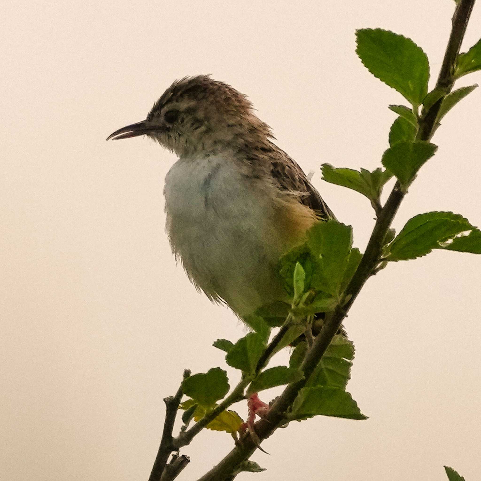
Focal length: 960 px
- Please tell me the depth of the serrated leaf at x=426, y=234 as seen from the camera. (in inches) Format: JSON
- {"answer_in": 11.0}
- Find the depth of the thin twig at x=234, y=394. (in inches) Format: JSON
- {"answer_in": 11.4}
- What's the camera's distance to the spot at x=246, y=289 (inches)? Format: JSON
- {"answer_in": 16.7}
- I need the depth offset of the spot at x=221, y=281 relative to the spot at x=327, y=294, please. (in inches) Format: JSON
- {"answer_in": 5.8}
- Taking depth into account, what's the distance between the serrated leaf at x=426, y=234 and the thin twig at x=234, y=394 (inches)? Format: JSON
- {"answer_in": 2.9}
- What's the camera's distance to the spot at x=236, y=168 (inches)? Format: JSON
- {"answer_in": 17.1}
